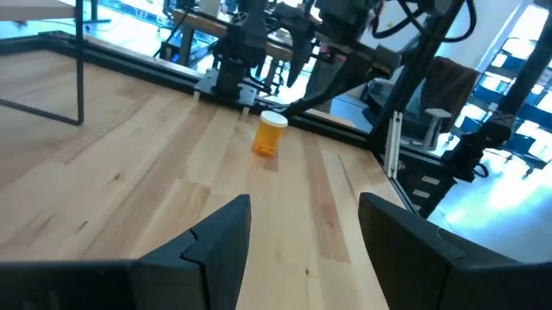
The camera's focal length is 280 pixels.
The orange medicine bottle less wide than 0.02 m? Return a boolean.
false
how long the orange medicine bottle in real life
about 0.075 m
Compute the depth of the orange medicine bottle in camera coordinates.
about 0.449 m
